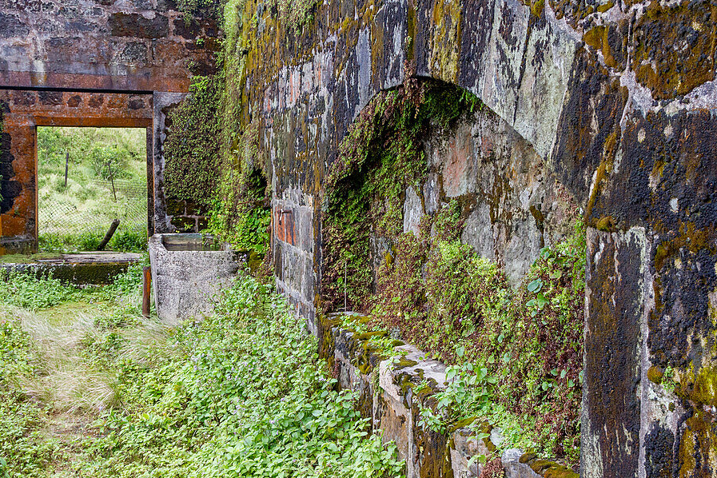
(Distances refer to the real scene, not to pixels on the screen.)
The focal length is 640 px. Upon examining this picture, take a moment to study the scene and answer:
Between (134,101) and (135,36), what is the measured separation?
503 centimetres

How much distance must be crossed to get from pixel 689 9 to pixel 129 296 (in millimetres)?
7587

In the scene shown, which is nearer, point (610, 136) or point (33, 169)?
point (610, 136)

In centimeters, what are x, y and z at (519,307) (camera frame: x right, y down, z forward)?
(53, 23, 209)

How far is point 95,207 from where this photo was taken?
62.3 feet

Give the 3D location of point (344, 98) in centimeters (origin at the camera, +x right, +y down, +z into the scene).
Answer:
(-7, -77, 354)

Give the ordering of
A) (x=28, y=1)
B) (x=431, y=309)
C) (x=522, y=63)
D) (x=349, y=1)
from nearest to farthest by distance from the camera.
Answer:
(x=522, y=63) < (x=431, y=309) < (x=349, y=1) < (x=28, y=1)

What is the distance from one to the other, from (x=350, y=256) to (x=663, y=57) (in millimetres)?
2713

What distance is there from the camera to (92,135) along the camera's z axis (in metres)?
20.5

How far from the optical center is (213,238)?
8.10 metres

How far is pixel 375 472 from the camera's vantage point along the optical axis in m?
2.68

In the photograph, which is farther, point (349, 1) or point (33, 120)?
point (33, 120)

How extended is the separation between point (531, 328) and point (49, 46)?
25.9 feet

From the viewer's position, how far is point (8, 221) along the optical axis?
13092 mm

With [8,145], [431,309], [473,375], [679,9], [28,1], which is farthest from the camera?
[8,145]

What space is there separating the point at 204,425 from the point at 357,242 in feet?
4.86

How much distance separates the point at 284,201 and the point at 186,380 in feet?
5.07

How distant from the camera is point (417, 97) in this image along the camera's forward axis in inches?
107

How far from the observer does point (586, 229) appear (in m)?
1.52

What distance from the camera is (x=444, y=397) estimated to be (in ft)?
7.40

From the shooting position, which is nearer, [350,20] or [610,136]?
[610,136]

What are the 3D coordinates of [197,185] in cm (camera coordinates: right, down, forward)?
(-217, -72, 867)

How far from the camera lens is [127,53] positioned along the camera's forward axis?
8268mm
